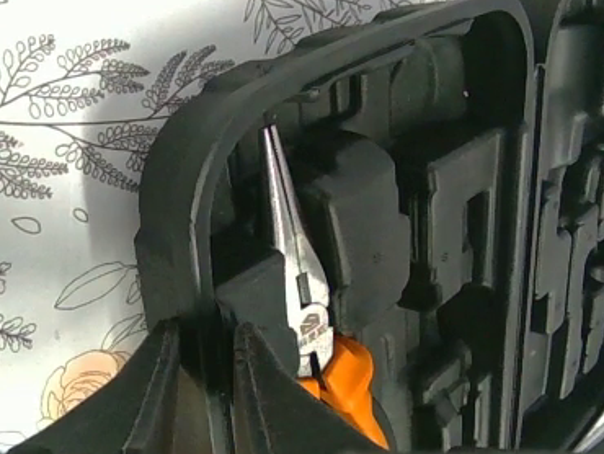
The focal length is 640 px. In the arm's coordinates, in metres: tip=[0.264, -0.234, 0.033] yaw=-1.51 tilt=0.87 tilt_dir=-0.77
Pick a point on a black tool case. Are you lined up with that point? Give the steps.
Black tool case: at (479, 141)
Spot straight below the gripper: (143, 303)
Offset right in the image ≈ 0.105 m
Offset up in the image ≈ 0.036 m
Image right, in the arm's axes = (cos(yaw), sin(yaw)) = (cos(-1.51), sin(-1.51)) = (0.061, -0.998)
Image up, in the arm's axes = (-sin(yaw), cos(yaw)) = (0.998, 0.061)
Move = offset right × image right + offset up × image up = 0.105 × (0.061, -0.998) + 0.036 × (0.998, 0.061) = (0.042, -0.103) m
Goal = tip + move = (0.264, -0.234) + (0.042, -0.103) = (0.306, -0.337) m
Length of the move = √(0.042² + (-0.103)²) = 0.111 m
Lined up (within 0.02 m)? 0.111 ≥ 0.02, so no
